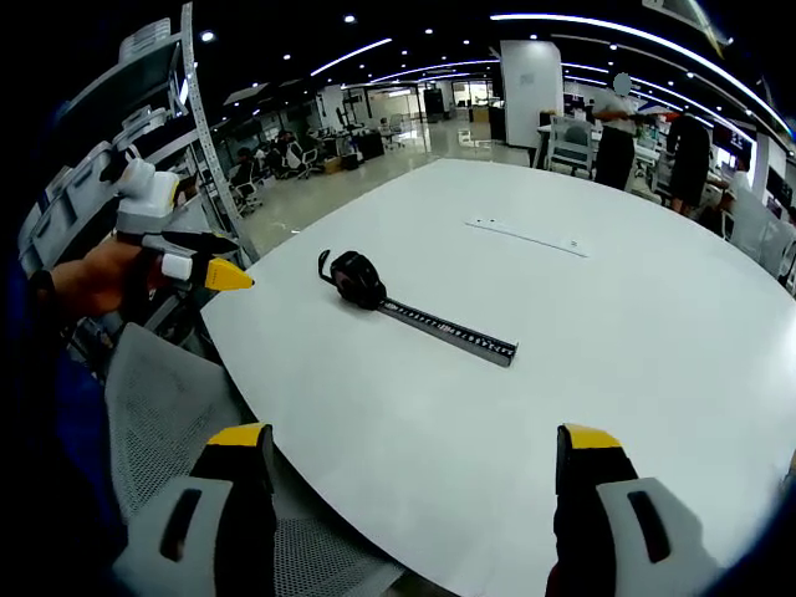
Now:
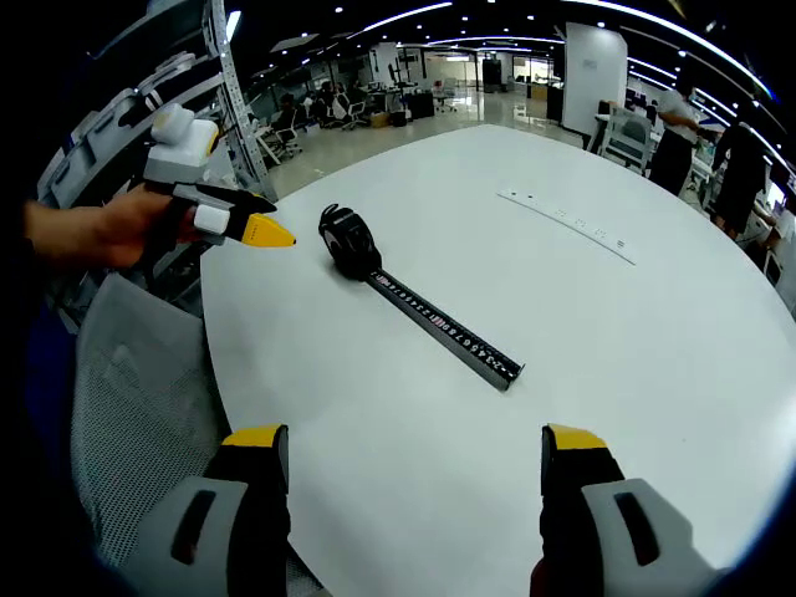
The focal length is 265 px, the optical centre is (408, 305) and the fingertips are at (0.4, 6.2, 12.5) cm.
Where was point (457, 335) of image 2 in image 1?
[462, 334]
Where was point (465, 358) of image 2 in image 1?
[472, 350]
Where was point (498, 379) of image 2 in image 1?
[501, 359]
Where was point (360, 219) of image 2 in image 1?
[365, 259]
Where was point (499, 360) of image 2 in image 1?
[498, 345]
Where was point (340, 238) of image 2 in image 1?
[353, 276]
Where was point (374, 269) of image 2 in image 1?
[382, 298]
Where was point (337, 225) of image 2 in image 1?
[349, 266]
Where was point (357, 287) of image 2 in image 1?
[370, 315]
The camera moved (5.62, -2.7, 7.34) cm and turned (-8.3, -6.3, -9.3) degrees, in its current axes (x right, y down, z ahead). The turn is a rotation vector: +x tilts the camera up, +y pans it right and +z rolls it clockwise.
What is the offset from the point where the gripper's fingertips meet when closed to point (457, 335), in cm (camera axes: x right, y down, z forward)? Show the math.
In image 1: (462, 334)
Lens distortion: small
Corrected for the turn = (462, 334) rotated by (8.3, 6.3, 9.3) degrees = (490, 307)
Shift in x = 490 - 457 = 33 px
Pixels from centre = 490 - 408 = 82 px
Depth = (focal length * move right - pixels from centre * move ahead) / shift = (265 * 5.62 - 82 * 7.34) / 33 = (1489.3 - 601.88) / 33 = 887.42 / 33 = 26.9 cm
Right of the camera = (x - centre x) * depth / focal length = (457 - 408) * 26.9 / 265 = 5.0 cm
Down from the camera = (y - centre y) * depth / focal length = (335 - 305) * 26.9 / 265 = 3.0 cm
Offset = (right, down, depth) - fingertips = (5.0, 3.0, 26.9) - (0.4, 6.2, 12.5) = (4.6, -3.2, 14.4) cm
Between the fingers? no
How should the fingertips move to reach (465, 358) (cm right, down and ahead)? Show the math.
In image 1: (472, 350)
Lens distortion: small
Corrected for the turn = (472, 350) rotated by (8.3, 6.3, 9.3) degrees = (497, 324)
Shift in y = 324 - 358 = -34 px
Pixels from centre = 324 - 305 = 19 px
Depth = (focal length * move down - pixels from centre * move ahead) / shift = (265 * (-2.7) - 19 * 7.34) / (-34) = (-715.5 - 139.46) / (-34) = -854.96 / (-34) = 25.1 cm
Right of the camera ≈ 5.6 cm
Down from the camera ≈ 5.2 cm
Offset = (right, down, depth) - fingertips = (5.6, 5.2, 25.1) - (0.4, 6.2, 12.5) = (5.2, -1.0, 12.6) cm
Between the fingers? no
